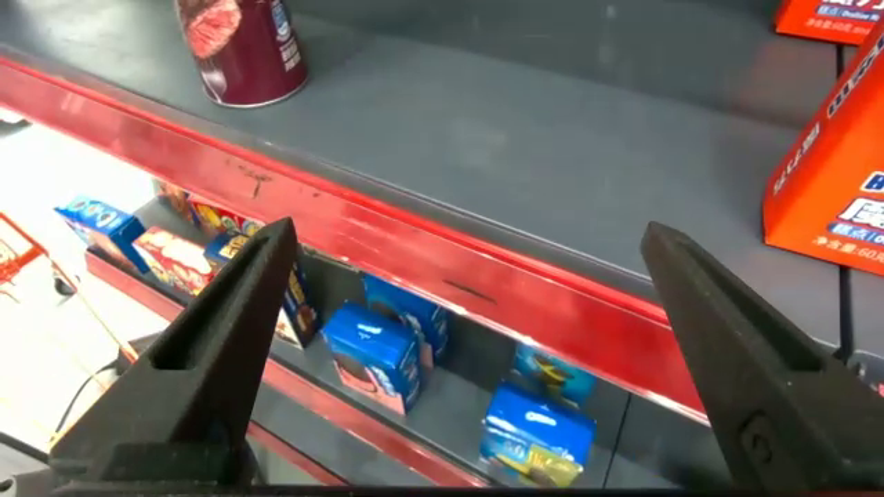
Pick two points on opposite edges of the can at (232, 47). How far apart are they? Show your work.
Actual size ≈ 5.6 cm
Opposite edges: (196, 60), (291, 28)
Size in pixels = √((291 − 196)² + (60 − 28)²) = 100 px
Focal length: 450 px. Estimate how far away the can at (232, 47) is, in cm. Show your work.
Distance = focal length × actual size ÷ size in pixels = 450 × 5.6 ÷ 100 = 25.2 cm
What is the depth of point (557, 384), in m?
0.536
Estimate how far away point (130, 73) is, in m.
0.303
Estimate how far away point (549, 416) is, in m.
0.422
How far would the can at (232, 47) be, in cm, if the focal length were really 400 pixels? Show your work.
Distance = focal length × actual size ÷ size in pixels = 400 × 5.6 ÷ 100 = 22.4 cm
